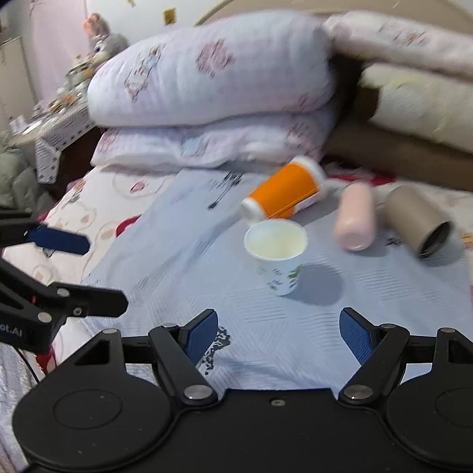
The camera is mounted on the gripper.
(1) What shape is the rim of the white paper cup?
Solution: The rim of the white paper cup is round.
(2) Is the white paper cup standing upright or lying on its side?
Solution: Standing upright
(3) How far does the camera sit from the taupe cup seen at [417, 218], in inches? Just the number.
Solution: 13.6
(4) The orange cup seen at [286, 195] — how wide is it in reality, in inches? Just the number.
Solution: 2.8
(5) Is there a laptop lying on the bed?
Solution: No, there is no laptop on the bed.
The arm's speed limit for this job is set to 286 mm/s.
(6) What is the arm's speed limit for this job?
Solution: 286 mm/s
